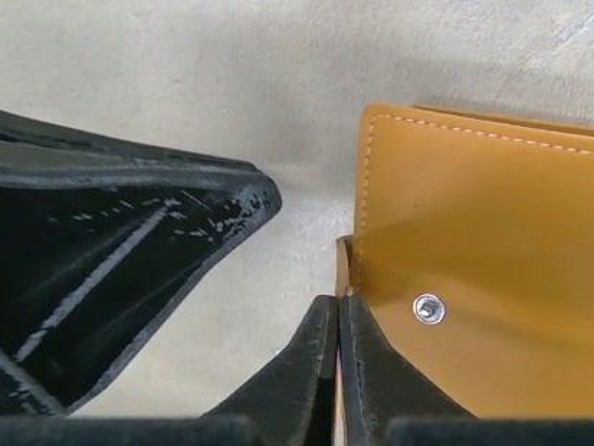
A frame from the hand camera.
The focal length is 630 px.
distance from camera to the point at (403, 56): 17.2 centimeters
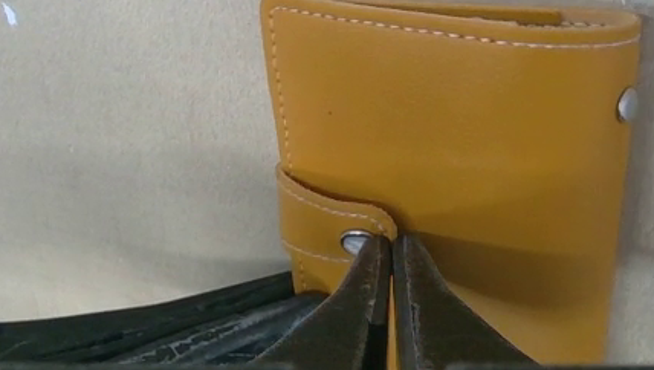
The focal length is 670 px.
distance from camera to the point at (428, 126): 12.9 centimeters
